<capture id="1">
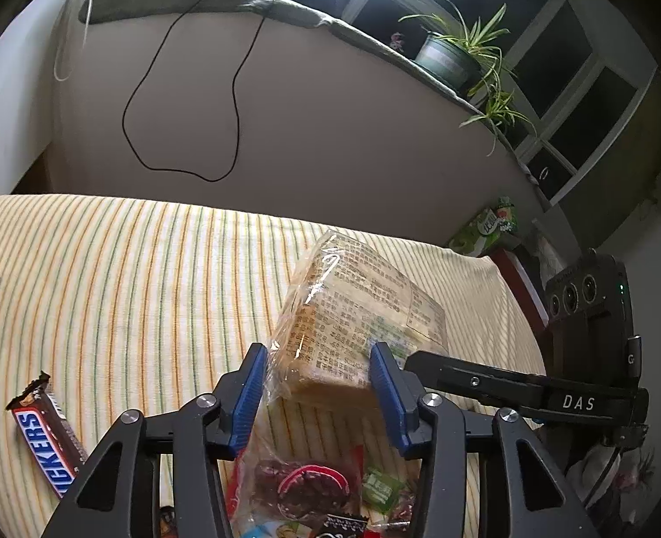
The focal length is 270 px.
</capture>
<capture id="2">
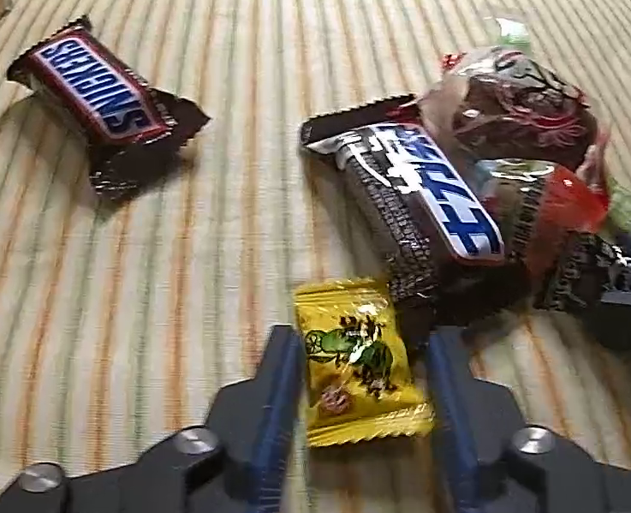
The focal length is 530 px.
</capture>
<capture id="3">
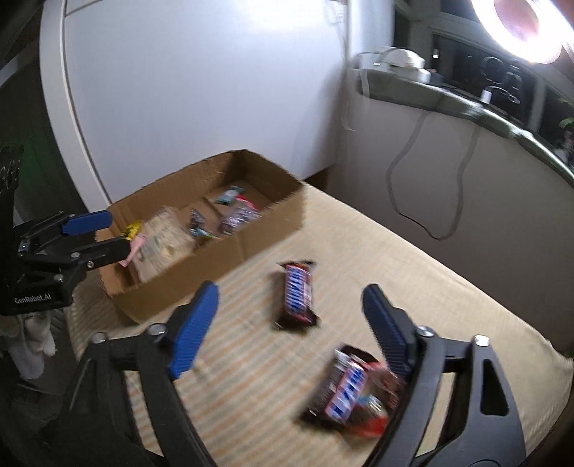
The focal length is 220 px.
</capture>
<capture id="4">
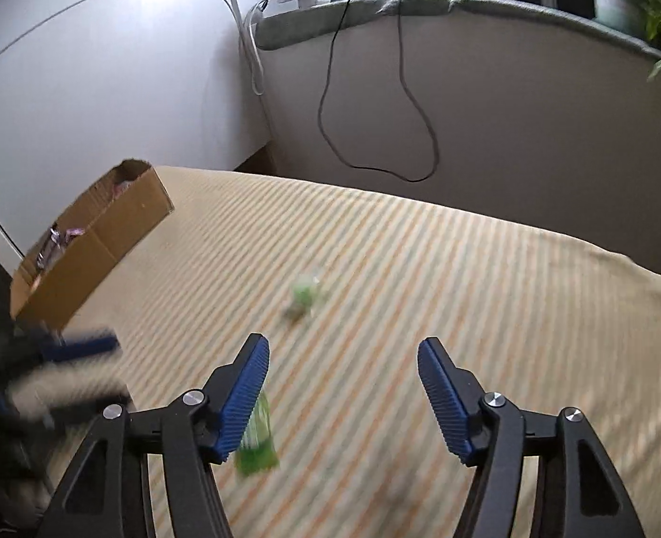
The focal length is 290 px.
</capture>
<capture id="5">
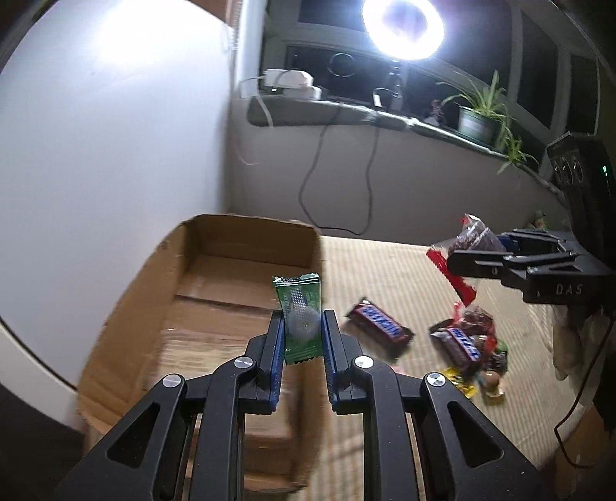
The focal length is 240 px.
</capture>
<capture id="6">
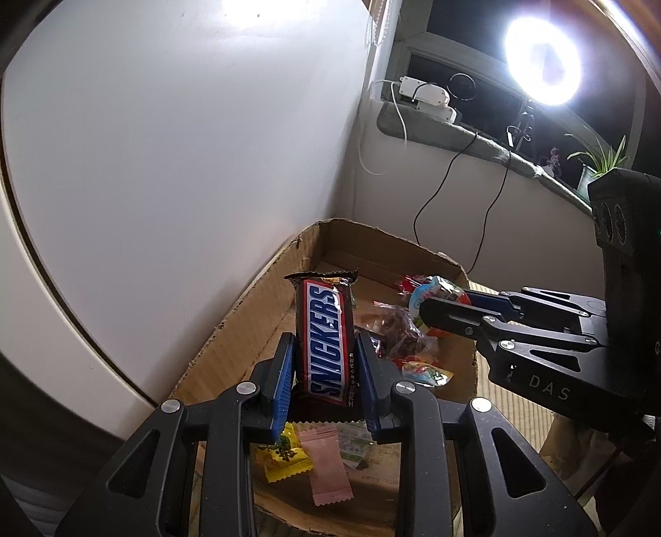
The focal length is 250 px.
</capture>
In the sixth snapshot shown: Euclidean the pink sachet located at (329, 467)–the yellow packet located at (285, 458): 2.6 centimeters
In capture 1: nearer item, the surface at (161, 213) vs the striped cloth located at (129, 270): The striped cloth located at (129, 270)
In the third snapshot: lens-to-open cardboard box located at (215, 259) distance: 21.1 centimeters
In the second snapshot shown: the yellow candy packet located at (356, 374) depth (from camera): 11.9 centimeters
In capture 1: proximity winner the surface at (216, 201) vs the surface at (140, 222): The surface at (140, 222)
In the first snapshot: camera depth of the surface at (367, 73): 38.0 centimeters
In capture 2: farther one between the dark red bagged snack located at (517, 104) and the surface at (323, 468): The dark red bagged snack located at (517, 104)
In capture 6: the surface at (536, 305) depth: 12.8 centimeters
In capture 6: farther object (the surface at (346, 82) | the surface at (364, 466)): The surface at (346, 82)
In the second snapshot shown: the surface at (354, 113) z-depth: 16.6 centimeters
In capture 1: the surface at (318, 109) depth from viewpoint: 42.1 centimeters
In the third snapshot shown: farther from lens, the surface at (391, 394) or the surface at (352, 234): The surface at (352, 234)
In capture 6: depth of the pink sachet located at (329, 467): 11.4 centimeters
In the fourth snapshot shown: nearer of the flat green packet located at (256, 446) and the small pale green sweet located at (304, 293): The flat green packet
